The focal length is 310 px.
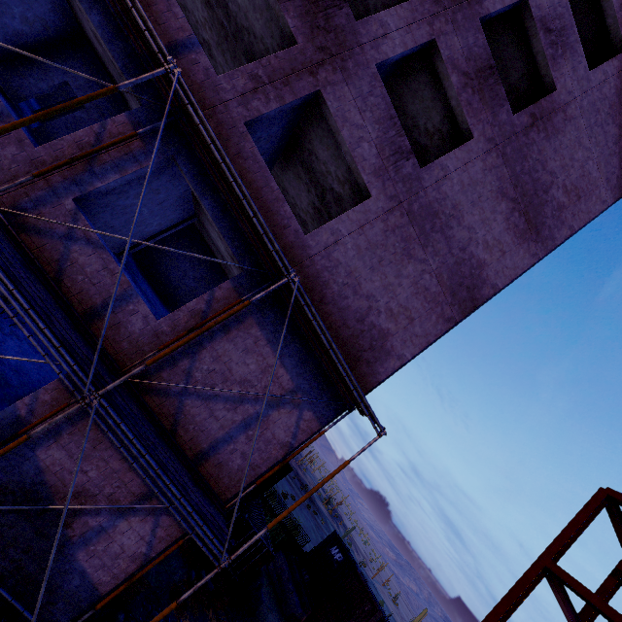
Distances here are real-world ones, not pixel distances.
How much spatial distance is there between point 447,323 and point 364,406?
13.3 ft

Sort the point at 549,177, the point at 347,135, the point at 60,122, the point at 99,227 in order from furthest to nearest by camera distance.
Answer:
the point at 60,122 > the point at 549,177 > the point at 99,227 > the point at 347,135

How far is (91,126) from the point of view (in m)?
6.31

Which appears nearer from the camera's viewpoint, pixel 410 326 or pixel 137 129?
pixel 137 129

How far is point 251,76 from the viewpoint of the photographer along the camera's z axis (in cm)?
723

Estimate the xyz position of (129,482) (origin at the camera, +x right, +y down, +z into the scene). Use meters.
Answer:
(-4.02, 3.81, 6.90)

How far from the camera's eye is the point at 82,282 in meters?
6.41

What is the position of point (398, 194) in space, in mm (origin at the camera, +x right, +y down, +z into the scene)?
(2446, -3230, 8648)

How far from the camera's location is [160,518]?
23.5 feet

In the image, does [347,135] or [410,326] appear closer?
[347,135]

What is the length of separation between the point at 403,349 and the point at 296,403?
11.3 feet

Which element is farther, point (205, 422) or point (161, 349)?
point (205, 422)

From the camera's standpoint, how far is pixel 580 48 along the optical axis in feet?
34.6

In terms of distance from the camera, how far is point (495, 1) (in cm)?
931

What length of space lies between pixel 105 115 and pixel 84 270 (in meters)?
10.7

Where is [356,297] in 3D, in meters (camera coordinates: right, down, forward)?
(1.22, -0.35, 8.41)

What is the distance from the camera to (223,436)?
295 inches

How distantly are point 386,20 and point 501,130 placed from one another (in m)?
4.68

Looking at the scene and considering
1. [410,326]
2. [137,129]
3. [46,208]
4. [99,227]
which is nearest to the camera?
[46,208]

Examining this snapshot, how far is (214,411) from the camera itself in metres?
7.39

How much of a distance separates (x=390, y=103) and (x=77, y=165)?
766 centimetres

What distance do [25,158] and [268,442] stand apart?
790 centimetres

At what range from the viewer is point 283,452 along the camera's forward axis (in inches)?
315
